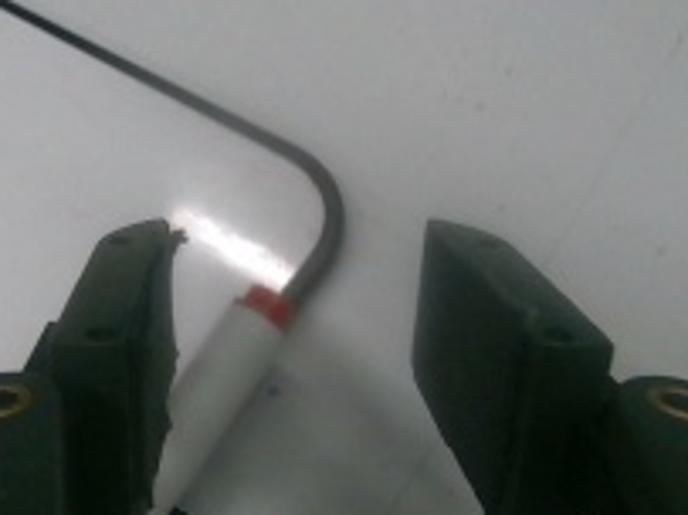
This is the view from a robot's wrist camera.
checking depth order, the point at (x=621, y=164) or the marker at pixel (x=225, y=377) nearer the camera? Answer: The marker at pixel (x=225, y=377), it seems.
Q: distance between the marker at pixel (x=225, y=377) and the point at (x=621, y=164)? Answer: Around 8.5 cm, point to point.
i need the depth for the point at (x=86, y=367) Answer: It's roughly 6.9 cm from the lens.
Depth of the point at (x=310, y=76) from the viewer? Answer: Close to 16.2 cm.
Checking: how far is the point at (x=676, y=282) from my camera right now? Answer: Close to 13.4 cm.
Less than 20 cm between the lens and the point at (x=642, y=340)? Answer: yes
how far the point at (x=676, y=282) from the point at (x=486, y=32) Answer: Around 6.8 cm.
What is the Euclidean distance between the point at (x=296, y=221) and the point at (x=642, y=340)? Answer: Best guess: 6.2 cm.
